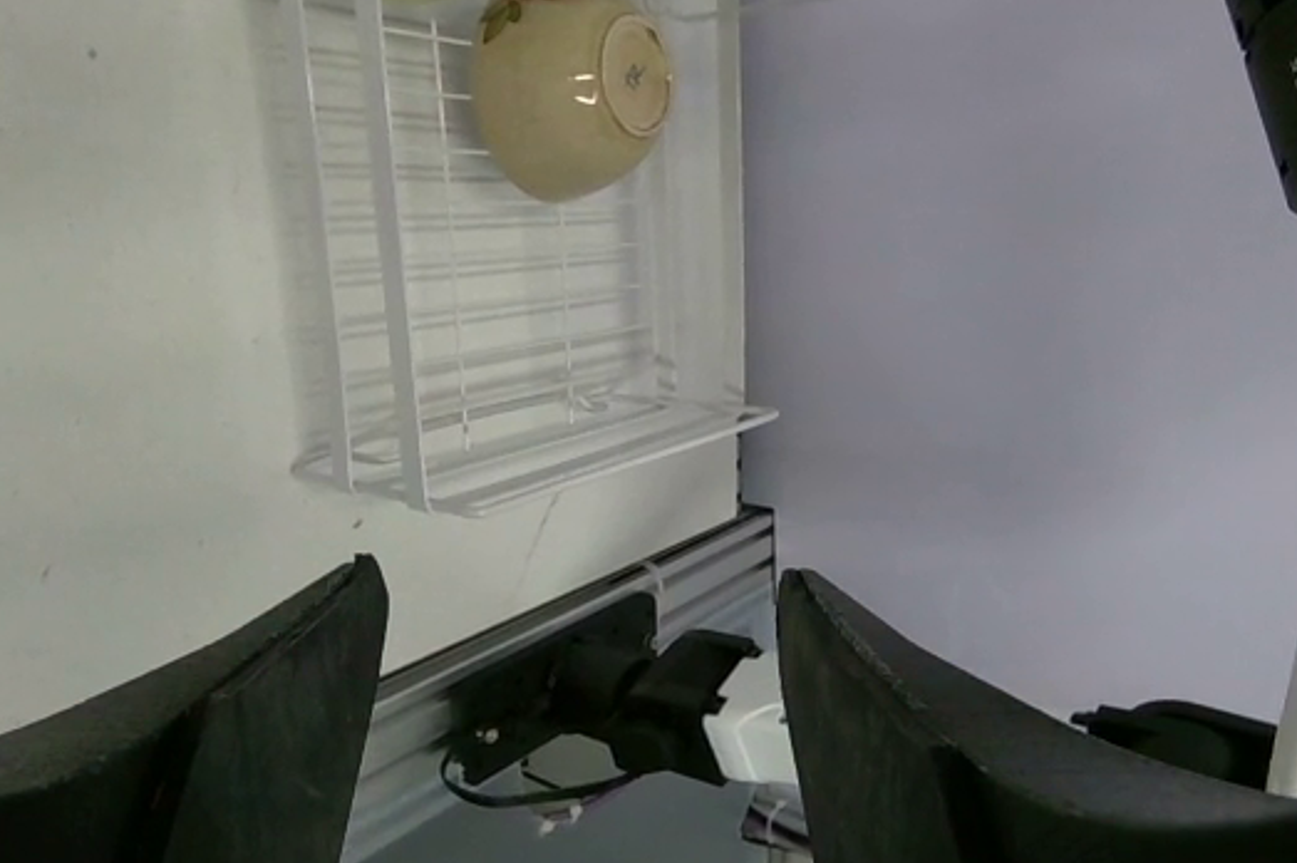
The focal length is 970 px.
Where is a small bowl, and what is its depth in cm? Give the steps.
Position in the image: (574, 83)
Endpoints: (474, 89), (670, 89)
Span in the image = 670 - 474 = 196 px
True span ≈ 10.3 cm
Distance from the camera = focal length × true span / span in the image = 970 × 10.3 / 196 = 51.0 cm
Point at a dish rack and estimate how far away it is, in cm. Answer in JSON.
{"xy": [517, 348], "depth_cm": 60.5}
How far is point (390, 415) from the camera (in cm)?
53.3
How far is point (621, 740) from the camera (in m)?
0.590
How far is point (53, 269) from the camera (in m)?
0.389
